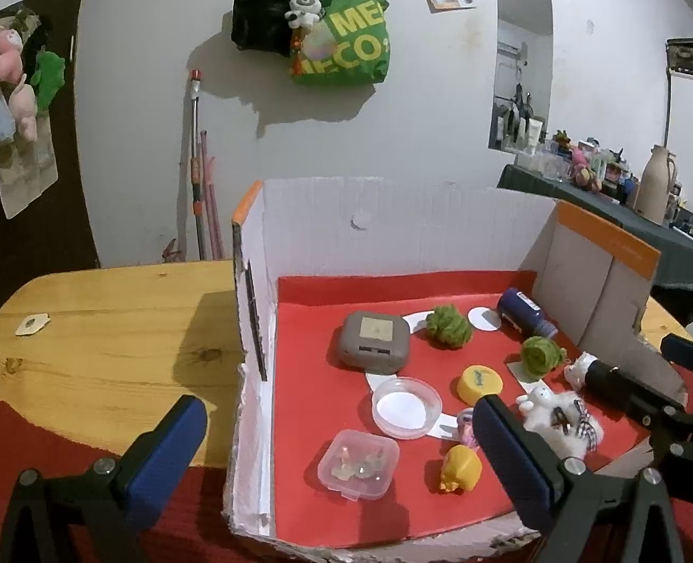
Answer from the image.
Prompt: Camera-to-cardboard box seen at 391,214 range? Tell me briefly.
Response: The camera is 25.7cm from the cardboard box seen at 391,214.

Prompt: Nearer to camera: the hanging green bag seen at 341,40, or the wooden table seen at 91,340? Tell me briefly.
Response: Should be the wooden table.

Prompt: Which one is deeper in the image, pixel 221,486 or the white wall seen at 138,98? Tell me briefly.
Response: It would be the white wall seen at 138,98.

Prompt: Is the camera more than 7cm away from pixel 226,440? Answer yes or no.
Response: Yes

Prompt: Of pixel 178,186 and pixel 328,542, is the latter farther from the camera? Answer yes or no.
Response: No

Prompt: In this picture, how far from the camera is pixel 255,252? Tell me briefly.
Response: 18.9cm or so.

